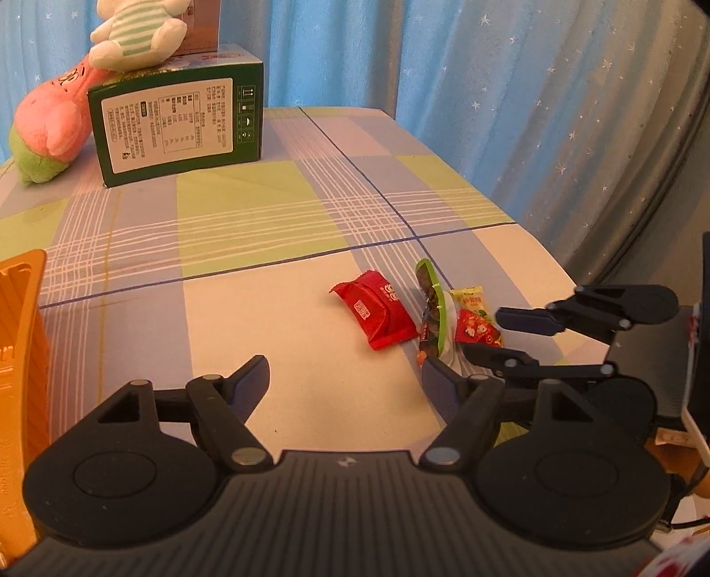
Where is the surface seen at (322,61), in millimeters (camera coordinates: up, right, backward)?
(474, -52, -605)

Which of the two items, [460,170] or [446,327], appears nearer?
[446,327]

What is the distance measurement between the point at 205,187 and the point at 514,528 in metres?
0.374

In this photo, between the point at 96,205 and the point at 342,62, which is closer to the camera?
the point at 96,205

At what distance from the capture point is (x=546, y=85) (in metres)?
0.625

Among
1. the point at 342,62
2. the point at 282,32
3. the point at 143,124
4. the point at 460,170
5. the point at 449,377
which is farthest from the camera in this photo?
the point at 460,170

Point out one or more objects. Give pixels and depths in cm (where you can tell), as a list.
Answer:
- green carton (177, 129): 30.8 cm
- plain red packet (377, 310): 23.1 cm
- red printed packet (477, 331): 23.4 cm
- yellow packet (467, 298): 26.6 cm
- orange plastic basket (22, 355)

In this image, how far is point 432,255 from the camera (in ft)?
1.021

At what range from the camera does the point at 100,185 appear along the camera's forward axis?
12.32 inches

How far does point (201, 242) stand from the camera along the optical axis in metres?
0.275

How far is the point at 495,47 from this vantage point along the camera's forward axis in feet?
1.752

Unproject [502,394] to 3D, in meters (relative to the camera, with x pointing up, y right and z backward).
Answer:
(-0.033, 0.045, -0.085)

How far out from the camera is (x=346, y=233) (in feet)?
1.022

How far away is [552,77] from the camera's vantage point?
60.3 cm

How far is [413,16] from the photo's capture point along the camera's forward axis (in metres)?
0.504

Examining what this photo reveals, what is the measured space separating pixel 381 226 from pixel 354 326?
126mm

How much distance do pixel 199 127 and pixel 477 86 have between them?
604 mm

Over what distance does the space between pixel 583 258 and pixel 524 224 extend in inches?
13.96
